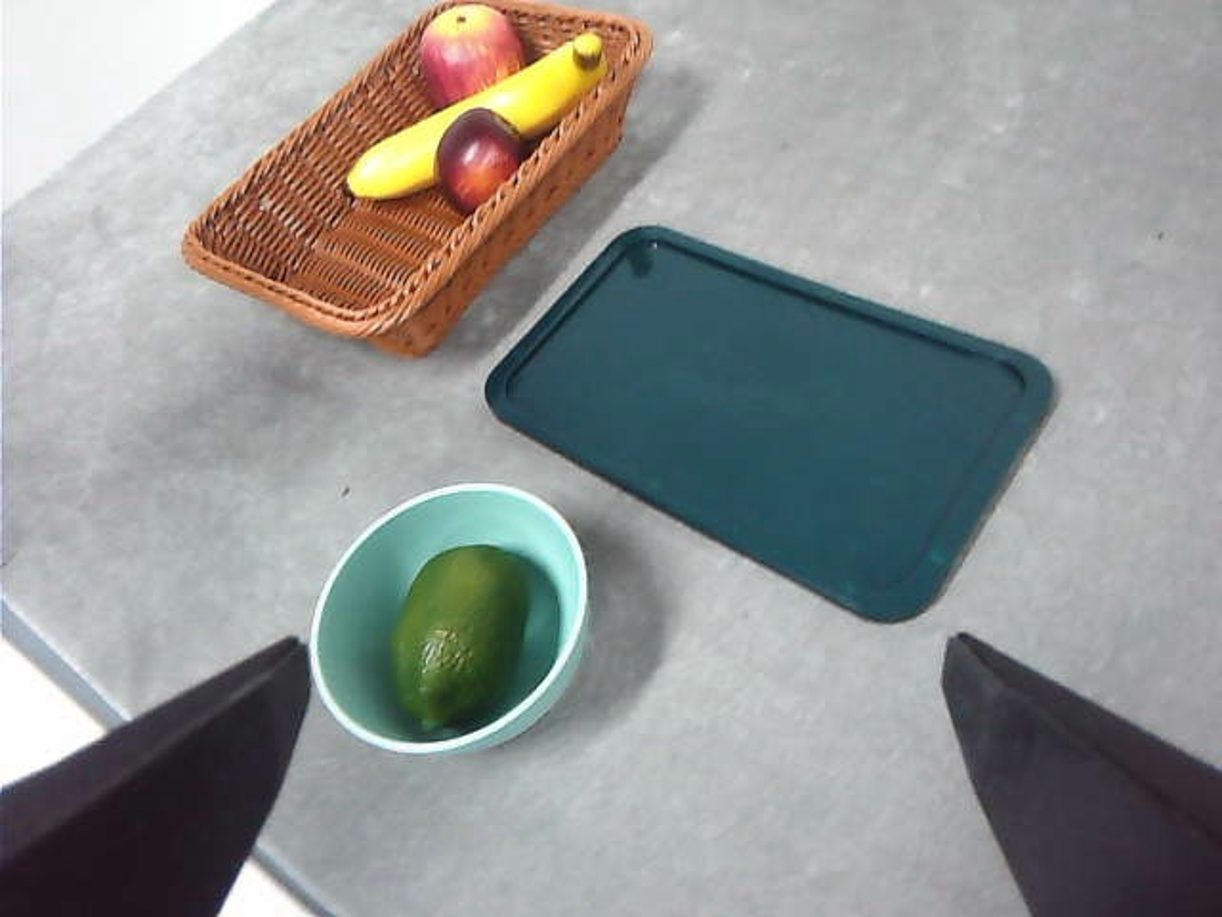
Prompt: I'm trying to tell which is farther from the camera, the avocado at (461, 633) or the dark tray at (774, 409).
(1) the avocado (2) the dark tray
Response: 2

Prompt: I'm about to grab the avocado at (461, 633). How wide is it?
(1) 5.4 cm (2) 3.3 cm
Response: 1

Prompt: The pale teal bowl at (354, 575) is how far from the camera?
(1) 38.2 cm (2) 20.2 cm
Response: 1

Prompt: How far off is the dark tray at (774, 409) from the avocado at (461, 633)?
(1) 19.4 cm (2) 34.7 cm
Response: 1

